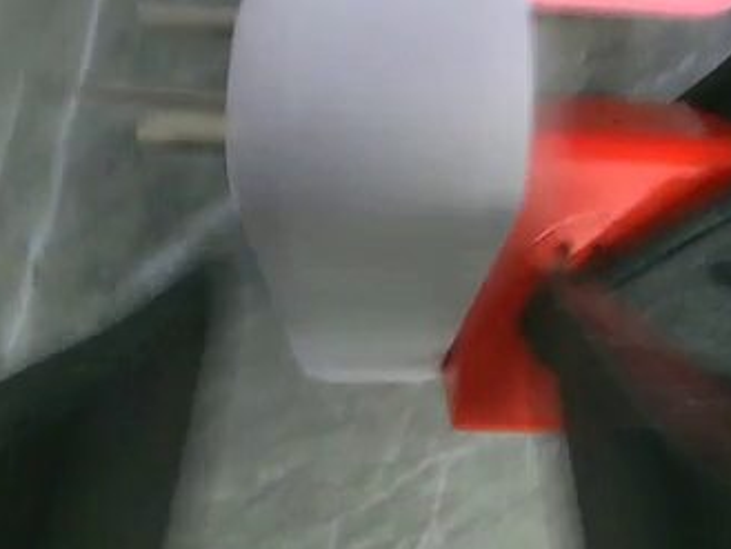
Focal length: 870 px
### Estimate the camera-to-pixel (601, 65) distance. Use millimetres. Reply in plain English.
The depth is 233 mm.

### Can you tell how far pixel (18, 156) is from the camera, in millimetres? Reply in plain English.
It's about 174 mm away.

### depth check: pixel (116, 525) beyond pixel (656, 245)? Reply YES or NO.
NO

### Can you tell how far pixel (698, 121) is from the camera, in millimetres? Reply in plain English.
Pixel (698, 121) sits about 179 mm away.

